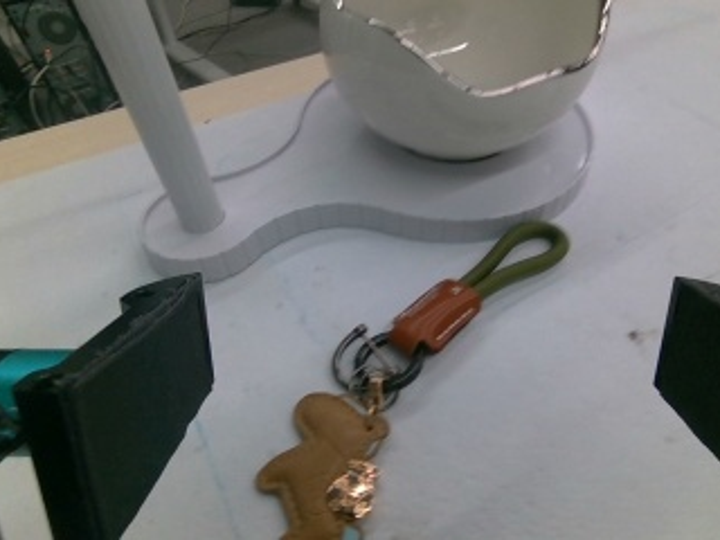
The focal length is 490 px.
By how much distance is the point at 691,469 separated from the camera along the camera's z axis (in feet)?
0.538

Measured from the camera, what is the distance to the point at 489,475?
0.548 ft

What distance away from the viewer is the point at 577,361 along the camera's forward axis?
19.3 cm

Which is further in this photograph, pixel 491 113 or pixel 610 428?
pixel 491 113

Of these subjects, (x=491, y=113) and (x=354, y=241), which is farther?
(x=354, y=241)

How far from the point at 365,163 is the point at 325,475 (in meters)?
0.156

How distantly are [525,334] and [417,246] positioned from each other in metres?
0.066

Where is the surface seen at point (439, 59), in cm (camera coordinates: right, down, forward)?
(4.6, -12.1, 27.8)

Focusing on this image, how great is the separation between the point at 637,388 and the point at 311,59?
342 mm

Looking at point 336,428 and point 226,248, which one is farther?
point 226,248

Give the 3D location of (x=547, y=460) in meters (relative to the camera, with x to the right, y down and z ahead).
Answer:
(0.067, 0.067, 0.169)

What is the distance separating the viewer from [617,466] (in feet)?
0.546

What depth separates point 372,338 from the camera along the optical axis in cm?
20.1

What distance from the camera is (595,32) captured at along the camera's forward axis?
216mm

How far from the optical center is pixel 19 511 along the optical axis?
16.8cm

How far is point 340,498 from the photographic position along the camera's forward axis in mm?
162

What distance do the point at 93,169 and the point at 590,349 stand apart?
0.910ft
